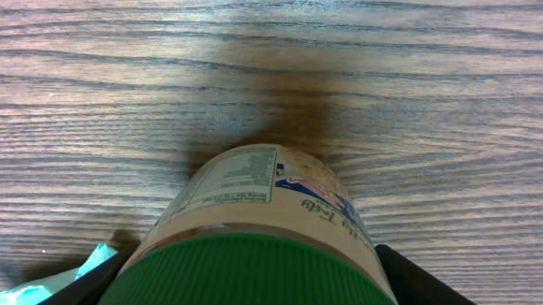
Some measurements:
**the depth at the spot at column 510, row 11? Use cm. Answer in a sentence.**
From the look of it, the spot at column 510, row 11 is 9.6 cm from the camera.

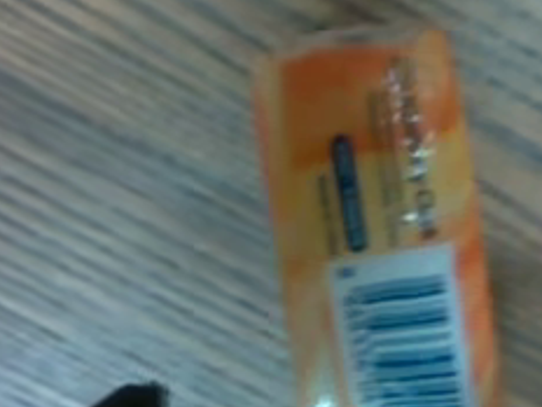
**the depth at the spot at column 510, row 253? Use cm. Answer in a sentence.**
From the look of it, the spot at column 510, row 253 is 14.4 cm from the camera.

